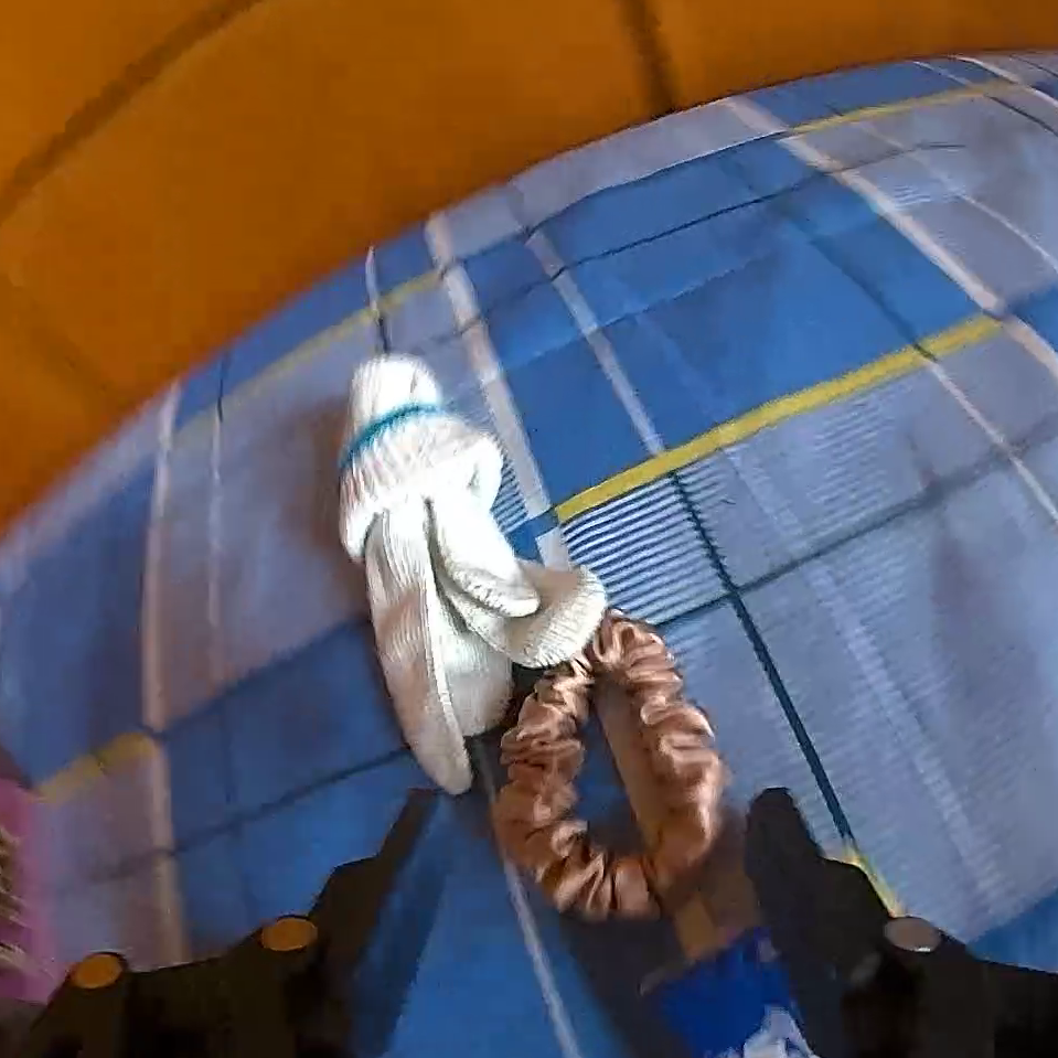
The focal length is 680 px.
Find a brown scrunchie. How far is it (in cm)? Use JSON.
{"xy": [590, 883], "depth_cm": 14.5}
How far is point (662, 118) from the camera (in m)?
0.288
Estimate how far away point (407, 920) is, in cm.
8.5
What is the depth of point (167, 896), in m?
0.188
